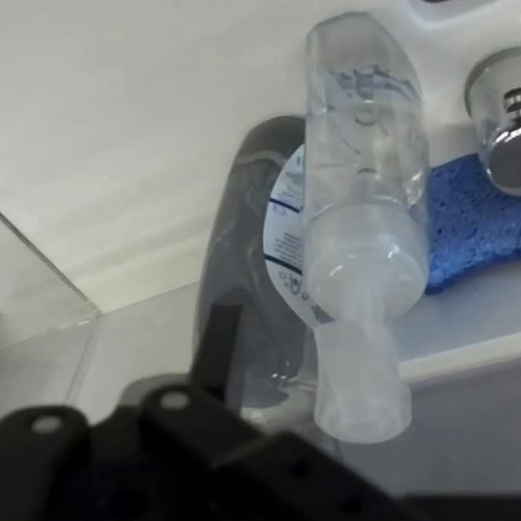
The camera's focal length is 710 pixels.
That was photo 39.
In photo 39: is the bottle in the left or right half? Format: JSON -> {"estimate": "right"}
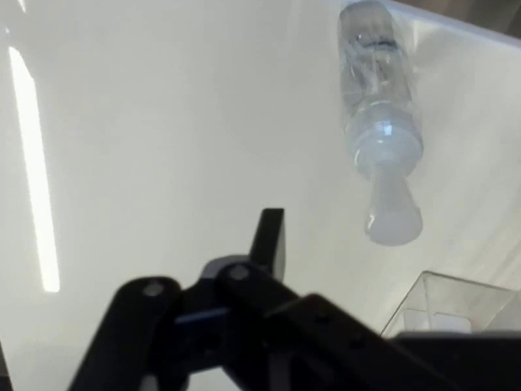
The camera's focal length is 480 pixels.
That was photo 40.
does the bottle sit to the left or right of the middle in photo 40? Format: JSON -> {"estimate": "right"}
